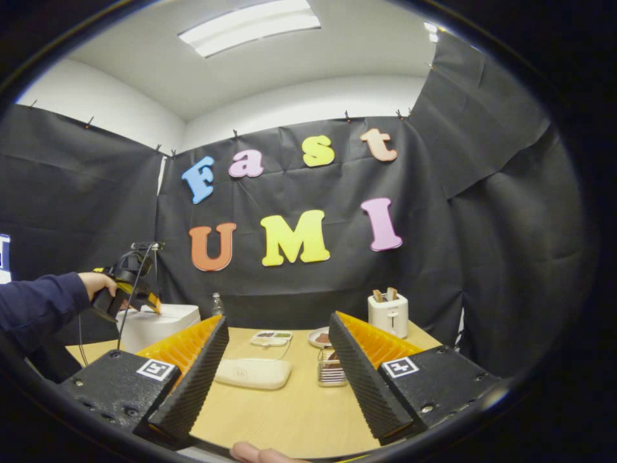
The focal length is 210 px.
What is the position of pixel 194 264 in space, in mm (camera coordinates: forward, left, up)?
(1059, 666, -222)

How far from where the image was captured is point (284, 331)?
0.804 meters

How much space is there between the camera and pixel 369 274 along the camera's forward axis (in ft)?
3.219

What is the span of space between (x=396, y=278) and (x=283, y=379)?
0.789 metres

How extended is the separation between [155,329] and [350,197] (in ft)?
3.642

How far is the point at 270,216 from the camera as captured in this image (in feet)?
3.797

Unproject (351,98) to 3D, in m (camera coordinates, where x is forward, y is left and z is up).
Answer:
(1.729, -0.525, 1.604)

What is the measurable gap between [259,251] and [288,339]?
1.856 ft

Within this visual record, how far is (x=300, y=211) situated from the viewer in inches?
45.42

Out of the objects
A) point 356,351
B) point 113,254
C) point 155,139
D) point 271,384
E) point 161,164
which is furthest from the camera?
point 155,139

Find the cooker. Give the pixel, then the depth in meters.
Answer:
(164,321), 0.401 meters

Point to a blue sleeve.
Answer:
(36, 303)

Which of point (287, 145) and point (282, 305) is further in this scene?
point (287, 145)

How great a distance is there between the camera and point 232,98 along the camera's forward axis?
82.64 inches

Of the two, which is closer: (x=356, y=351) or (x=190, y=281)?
(x=356, y=351)

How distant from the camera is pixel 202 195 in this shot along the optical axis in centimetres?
118.2

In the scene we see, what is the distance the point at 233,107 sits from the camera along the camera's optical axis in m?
2.045

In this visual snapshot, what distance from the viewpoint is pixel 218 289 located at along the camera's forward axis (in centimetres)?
104.8

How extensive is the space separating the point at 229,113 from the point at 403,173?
7.089ft
